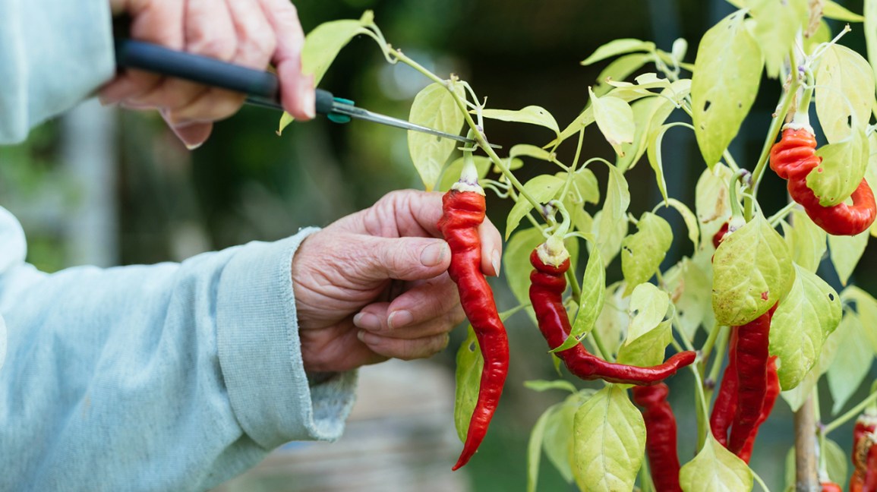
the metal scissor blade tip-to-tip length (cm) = 9.7
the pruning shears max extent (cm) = 19.9
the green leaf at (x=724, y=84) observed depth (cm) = 56.5
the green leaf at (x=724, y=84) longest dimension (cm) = 7.3
